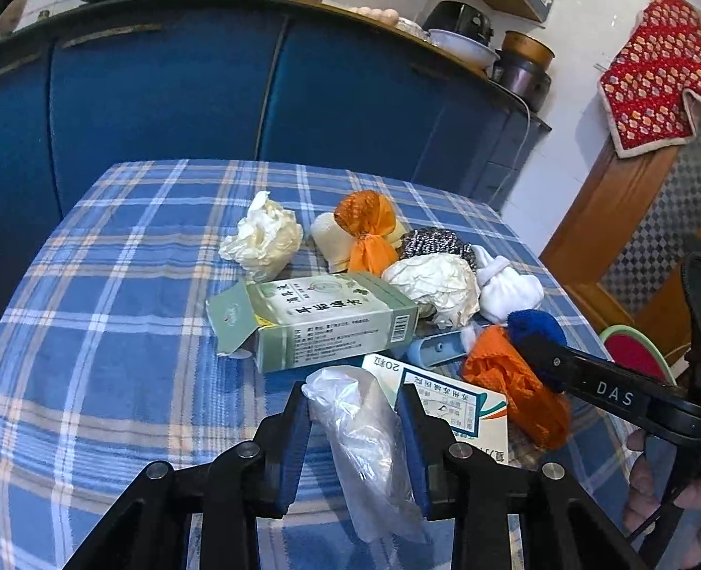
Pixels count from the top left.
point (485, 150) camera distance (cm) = 96
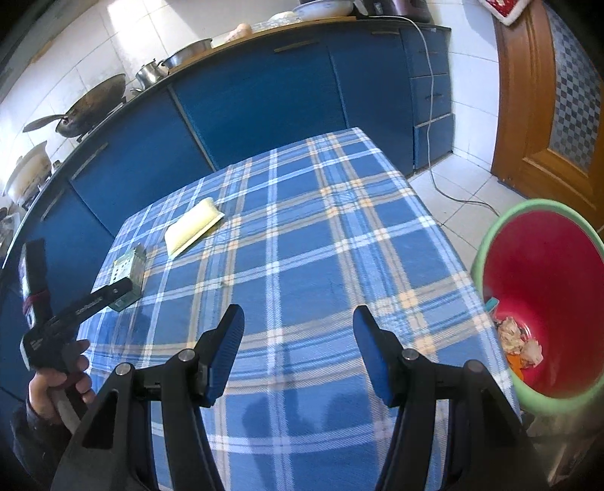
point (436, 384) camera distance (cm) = 6
